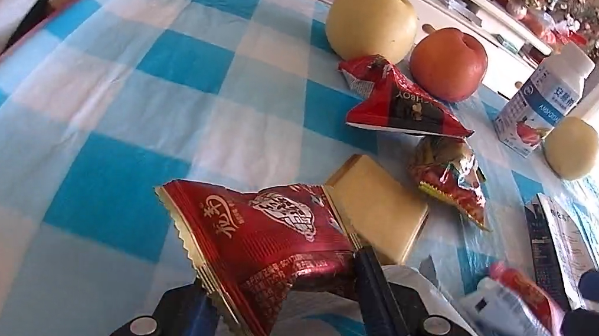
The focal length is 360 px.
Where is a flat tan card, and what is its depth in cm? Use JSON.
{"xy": [379, 203], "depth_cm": 19.7}
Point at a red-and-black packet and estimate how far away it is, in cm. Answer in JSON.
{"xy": [400, 109], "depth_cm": 21.6}
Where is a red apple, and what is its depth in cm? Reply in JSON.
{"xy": [450, 65], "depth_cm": 30.3}
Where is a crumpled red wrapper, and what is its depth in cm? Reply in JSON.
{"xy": [261, 247], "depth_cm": 9.9}
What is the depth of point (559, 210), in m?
0.260
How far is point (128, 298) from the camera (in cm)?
12.3
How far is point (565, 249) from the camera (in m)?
0.220
